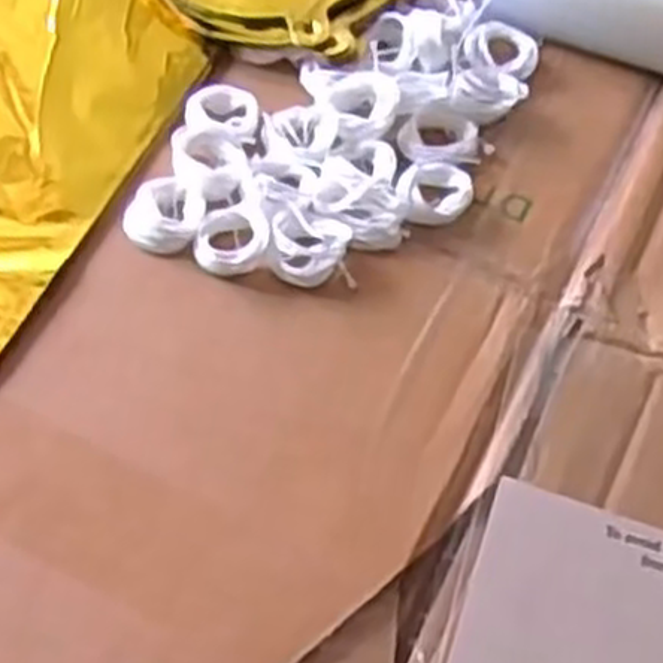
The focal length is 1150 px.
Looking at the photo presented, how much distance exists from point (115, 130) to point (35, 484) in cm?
15.0

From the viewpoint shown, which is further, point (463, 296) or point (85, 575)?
point (463, 296)

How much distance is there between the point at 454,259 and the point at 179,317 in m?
0.104

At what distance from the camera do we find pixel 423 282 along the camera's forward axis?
41.9 centimetres

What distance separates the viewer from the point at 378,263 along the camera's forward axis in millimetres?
422

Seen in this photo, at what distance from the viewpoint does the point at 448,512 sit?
36.9cm

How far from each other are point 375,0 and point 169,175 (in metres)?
0.123

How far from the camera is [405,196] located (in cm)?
42.6

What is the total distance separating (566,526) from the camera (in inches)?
14.42

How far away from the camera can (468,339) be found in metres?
0.405

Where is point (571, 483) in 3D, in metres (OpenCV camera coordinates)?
(0.077, 0.049, 0.377)

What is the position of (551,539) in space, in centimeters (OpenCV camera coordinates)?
(6.9, 6.5, 36.3)

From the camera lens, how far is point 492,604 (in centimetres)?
35.2

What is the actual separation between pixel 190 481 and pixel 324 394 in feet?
0.180

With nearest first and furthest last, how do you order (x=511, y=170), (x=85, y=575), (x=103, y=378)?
(x=85, y=575) → (x=103, y=378) → (x=511, y=170)

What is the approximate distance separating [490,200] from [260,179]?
0.089 m

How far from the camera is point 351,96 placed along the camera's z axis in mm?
450

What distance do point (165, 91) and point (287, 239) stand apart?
93 millimetres

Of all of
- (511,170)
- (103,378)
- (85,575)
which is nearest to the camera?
(85,575)

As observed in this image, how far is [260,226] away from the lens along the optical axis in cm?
41.2

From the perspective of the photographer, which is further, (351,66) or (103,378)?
(351,66)

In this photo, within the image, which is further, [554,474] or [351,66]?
[351,66]

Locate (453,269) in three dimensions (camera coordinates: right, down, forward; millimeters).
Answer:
(44, -23, 423)
